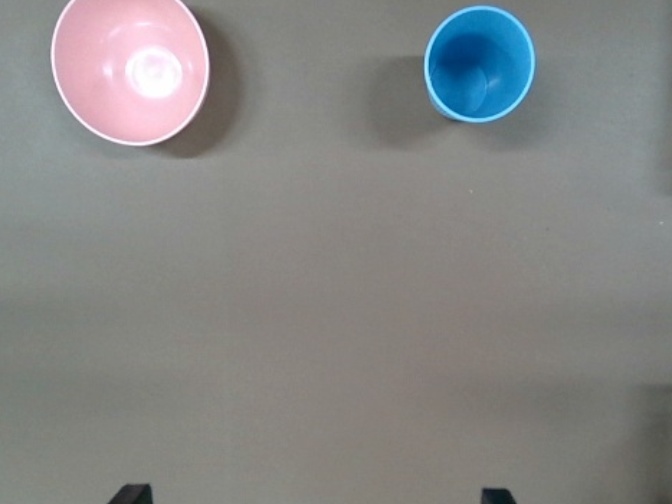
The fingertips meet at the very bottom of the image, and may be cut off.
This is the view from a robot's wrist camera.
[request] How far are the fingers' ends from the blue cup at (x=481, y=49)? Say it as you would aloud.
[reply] forty-three centimetres
